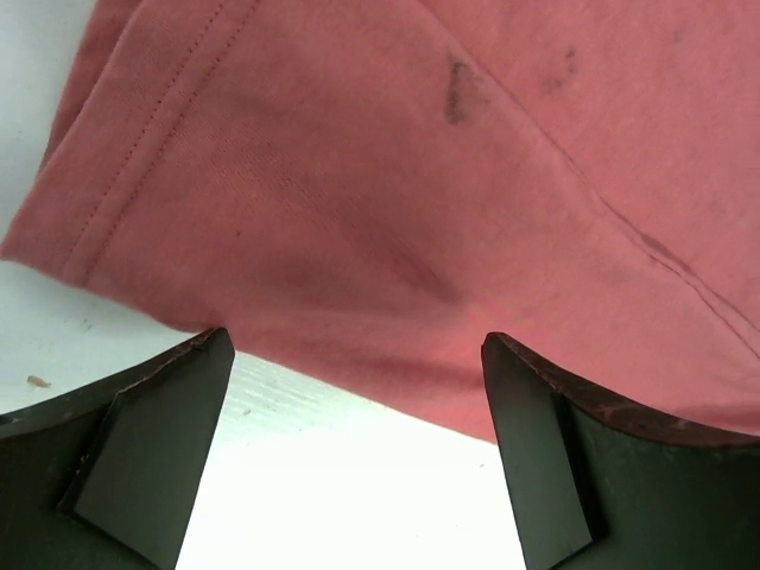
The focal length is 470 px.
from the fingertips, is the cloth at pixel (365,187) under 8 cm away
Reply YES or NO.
YES
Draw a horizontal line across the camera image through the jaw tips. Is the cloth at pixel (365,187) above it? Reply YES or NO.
YES
